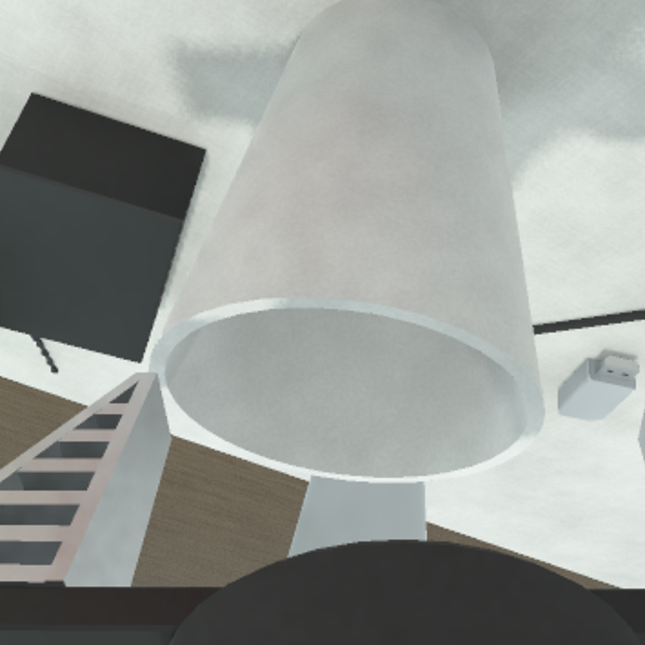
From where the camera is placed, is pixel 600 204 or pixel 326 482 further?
pixel 326 482

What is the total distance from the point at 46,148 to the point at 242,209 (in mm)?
99

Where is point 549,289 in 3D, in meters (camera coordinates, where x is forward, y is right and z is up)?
(0.278, 0.079, 0.011)

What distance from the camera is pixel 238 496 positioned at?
2.681m

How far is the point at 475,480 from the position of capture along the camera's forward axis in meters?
0.431

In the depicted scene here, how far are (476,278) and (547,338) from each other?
0.176 metres

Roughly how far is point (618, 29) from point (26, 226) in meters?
0.170

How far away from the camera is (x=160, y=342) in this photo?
0.486 feet

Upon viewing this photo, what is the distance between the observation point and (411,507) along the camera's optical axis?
354 millimetres

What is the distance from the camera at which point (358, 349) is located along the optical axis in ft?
0.664

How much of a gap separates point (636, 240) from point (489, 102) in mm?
96

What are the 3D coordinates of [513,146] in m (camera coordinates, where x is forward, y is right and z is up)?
(0.223, 0.053, 0.049)

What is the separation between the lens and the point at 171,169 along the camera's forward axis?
23.6 centimetres

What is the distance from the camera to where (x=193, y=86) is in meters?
0.223

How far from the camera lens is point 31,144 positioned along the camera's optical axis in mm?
226
